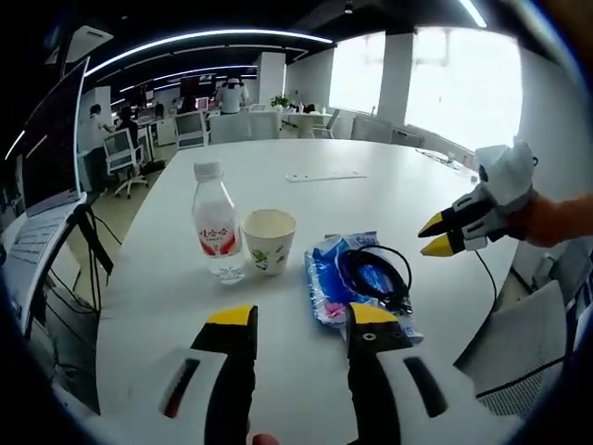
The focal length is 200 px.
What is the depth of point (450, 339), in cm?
18.5
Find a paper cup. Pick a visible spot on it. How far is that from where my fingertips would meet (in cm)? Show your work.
Where the fingertips would meet: pixel (298, 296), depth ≈ 12.4 cm
Paper cup: pixel (269, 229), depth ≈ 28.3 cm
Forward = object depth − fingertip depth = 28.3 − 12.4 = 15.9 cm
Right of the fingertips ≈ -4.6 cm
Down from the fingertips ≈ -3.8 cm
Straight-line distance = √(forward² + right² + down²) = √(15.9² + (-4.6)² + (-3.8)²) = 17.0 cm
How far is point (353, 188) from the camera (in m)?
0.568
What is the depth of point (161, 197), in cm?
45.2
